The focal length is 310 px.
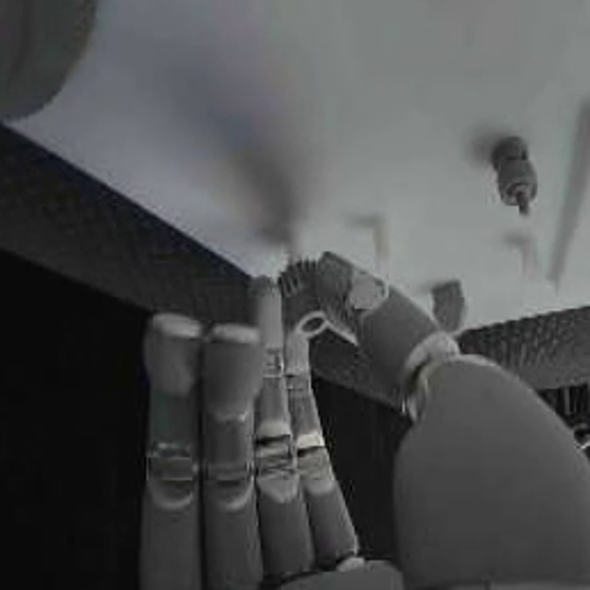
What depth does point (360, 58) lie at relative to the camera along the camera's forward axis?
0.077 metres

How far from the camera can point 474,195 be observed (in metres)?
0.111

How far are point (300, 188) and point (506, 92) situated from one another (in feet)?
0.254

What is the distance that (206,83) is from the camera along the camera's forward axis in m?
0.086

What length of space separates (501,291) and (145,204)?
0.675 ft

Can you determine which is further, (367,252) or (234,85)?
(367,252)

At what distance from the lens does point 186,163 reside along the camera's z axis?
4.42 inches

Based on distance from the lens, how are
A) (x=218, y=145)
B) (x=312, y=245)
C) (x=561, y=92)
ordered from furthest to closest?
(x=312, y=245) → (x=218, y=145) → (x=561, y=92)

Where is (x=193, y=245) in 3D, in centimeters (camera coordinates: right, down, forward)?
(-5.2, -2.1, 16.0)

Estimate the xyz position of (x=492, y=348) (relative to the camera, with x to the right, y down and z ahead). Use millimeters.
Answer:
(208, 38, 281)

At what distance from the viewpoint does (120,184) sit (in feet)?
0.388

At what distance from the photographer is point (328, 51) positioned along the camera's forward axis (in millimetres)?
77

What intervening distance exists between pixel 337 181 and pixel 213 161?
0.046 metres

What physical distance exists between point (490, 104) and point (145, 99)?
0.104 m

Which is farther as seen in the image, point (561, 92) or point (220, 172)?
point (220, 172)

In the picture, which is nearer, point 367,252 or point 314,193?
point 314,193

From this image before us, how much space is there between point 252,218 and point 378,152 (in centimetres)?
5.9

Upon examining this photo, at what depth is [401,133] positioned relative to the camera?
0.096 meters

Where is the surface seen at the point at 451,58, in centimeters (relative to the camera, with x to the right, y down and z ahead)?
(3.8, -5.4, 7.1)

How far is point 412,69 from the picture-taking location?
3.03 inches

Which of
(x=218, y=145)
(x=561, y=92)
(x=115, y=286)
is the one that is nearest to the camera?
(x=561, y=92)

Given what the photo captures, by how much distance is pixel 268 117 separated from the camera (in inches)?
3.80
